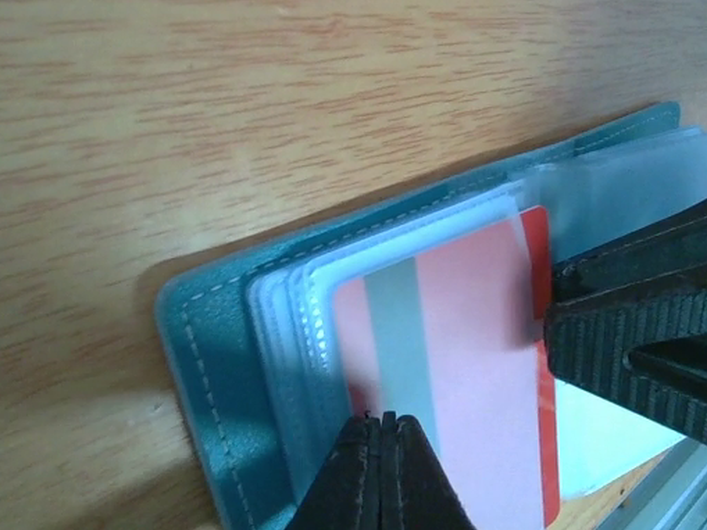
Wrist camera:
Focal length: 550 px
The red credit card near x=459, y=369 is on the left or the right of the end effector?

Right

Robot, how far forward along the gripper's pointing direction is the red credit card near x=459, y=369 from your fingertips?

0.6 in

